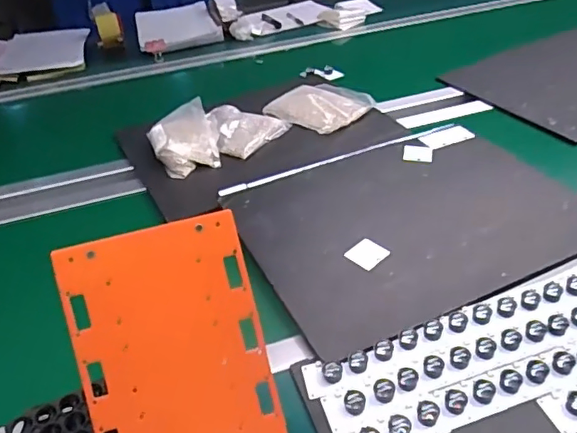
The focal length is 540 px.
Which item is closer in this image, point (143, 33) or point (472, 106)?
point (472, 106)

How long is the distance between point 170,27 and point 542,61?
0.976 meters

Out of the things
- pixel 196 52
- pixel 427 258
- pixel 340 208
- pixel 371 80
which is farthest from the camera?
pixel 371 80

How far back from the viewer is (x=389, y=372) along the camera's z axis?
59.9 centimetres

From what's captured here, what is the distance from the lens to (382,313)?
66.7 centimetres

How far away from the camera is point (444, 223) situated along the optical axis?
787 mm

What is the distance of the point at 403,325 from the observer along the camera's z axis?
2.135 feet

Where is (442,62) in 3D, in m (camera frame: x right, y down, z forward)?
(0.483, -0.483, 1.692)

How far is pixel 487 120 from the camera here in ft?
3.522

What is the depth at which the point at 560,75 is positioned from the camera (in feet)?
3.853

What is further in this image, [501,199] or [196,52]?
[196,52]

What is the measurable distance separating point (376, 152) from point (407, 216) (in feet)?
0.592

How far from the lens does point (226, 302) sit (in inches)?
19.33

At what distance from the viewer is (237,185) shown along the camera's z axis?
2.932 ft

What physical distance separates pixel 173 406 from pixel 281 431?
10.2cm

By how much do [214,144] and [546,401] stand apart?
66.1 centimetres

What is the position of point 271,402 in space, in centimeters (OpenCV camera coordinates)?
(-1.6, 17.0, 49.3)

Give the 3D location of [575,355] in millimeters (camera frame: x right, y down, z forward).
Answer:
(319, 154, 601)

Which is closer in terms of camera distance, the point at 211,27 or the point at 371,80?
the point at 211,27

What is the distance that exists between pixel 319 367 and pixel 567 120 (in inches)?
28.69

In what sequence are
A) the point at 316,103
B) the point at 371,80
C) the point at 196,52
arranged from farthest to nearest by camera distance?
1. the point at 371,80
2. the point at 196,52
3. the point at 316,103

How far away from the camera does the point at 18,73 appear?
53.11 inches

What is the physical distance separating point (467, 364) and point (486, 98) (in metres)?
0.680
